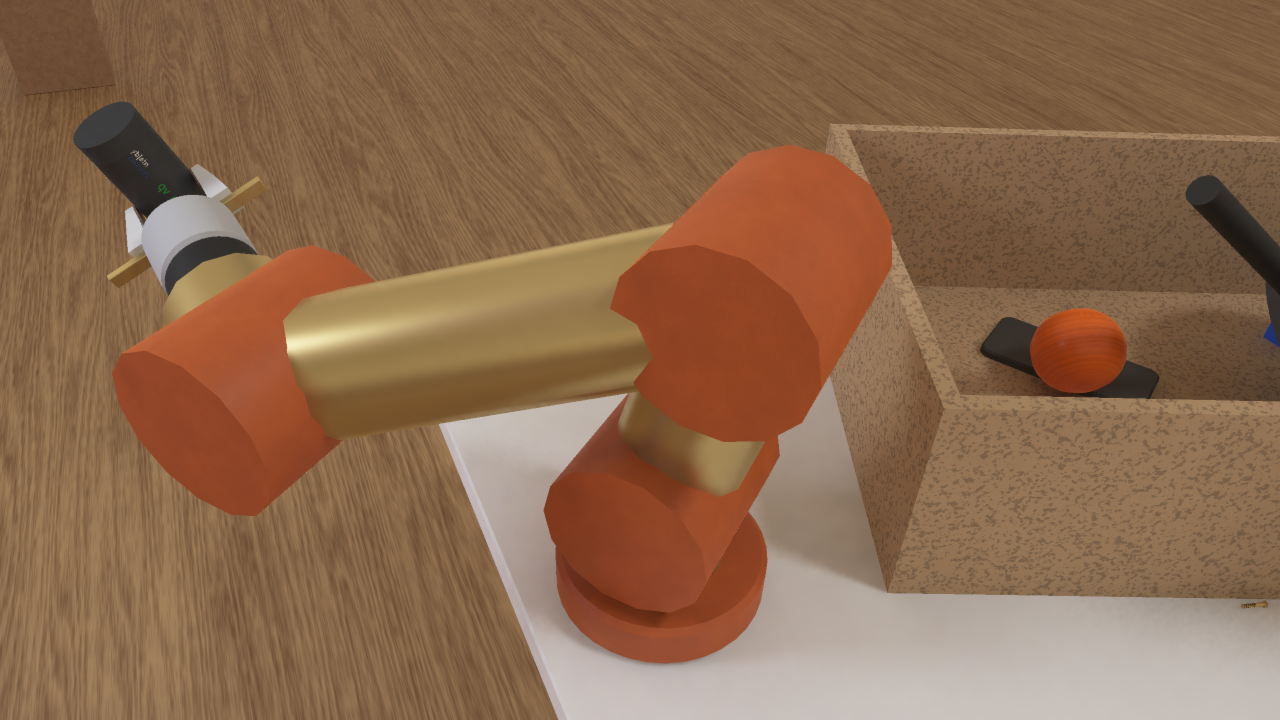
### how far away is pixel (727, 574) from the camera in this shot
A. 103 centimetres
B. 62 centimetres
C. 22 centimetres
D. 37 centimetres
B.

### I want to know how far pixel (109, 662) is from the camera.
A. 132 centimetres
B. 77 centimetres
A.

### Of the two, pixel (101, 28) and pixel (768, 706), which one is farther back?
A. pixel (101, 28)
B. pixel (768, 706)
A.

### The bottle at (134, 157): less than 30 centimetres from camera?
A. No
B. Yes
A.

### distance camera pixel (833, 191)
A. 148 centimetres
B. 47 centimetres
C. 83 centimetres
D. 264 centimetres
B.

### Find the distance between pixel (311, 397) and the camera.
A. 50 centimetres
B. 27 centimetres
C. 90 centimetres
A.

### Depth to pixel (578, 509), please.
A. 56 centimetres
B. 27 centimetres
A.

